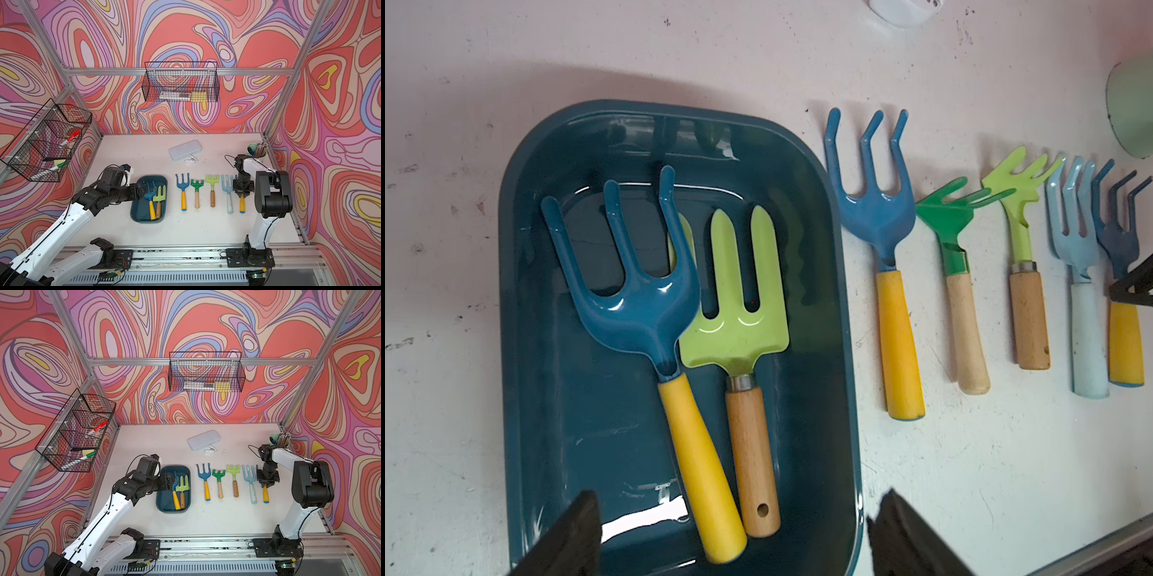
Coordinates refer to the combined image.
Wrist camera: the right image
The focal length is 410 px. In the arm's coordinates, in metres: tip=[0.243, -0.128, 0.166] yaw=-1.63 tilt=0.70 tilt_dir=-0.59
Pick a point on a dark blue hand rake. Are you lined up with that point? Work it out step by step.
Dark blue hand rake: at (632, 306)
Spot straight below the gripper: (632, 411)
Gap right in the image ≈ -0.004 m
Gap up in the image ≈ 0.056 m
Image right, in the arm's axes = (cos(yaw), sin(yaw)) = (cos(-1.63), sin(-1.63)) = (-0.059, -0.998)
Image up, in the arm's axes = (-sin(yaw), cos(yaw)) = (0.998, -0.059)
Move = gap right × image right + gap up × image up = -0.004 × (-0.059, -0.998) + 0.056 × (0.998, -0.059) = (0.056, 0.001) m
Target = tip + move = (0.243, -0.128) + (0.056, 0.001) = (0.299, -0.127) m
Distance to move = √(0.056² + 0.001²) = 0.056 m
Lined up (within 0.02 m)? 0.056 ≥ 0.02, so no
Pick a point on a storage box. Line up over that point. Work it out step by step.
Storage box: at (586, 432)
Spot straight below the gripper: (632, 411)
Gap right in the image ≈ -0.025 m
Gap up in the image ≈ -0.008 m
Image right, in the arm's axes = (cos(yaw), sin(yaw)) = (cos(-1.63), sin(-1.63)) = (-0.059, -0.998)
Image up, in the arm's axes = (-sin(yaw), cos(yaw)) = (0.998, -0.059)
Move = gap right × image right + gap up × image up = -0.025 × (-0.059, -0.998) + (-0.008) × (0.998, -0.059) = (-0.007, 0.025) m
Target = tip + move = (0.243, -0.128) + (-0.007, 0.025) = (0.236, -0.103) m
Distance to move = √((-0.007)² + 0.025²) = 0.026 m
Lined up before moving (within 0.02 m)? 0.026 ≥ 0.02, so no
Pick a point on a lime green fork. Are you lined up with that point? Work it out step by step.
Lime green fork: at (740, 318)
Spot straight below the gripper: (632, 411)
Gap right in the image ≈ 0.063 m
Gap up in the image ≈ 0.051 m
Image right, in the arm's axes = (cos(yaw), sin(yaw)) = (cos(-1.63), sin(-1.63)) = (-0.059, -0.998)
Image up, in the arm's axes = (-sin(yaw), cos(yaw)) = (0.998, -0.059)
Move = gap right × image right + gap up × image up = 0.063 × (-0.059, -0.998) + 0.051 × (0.998, -0.059) = (0.047, -0.066) m
Target = tip + move = (0.243, -0.128) + (0.047, -0.066) = (0.290, -0.194) m
Distance to move = √(0.047² + (-0.066)²) = 0.081 m
Lined up (within 0.02 m)? 0.081 ≥ 0.02, so no
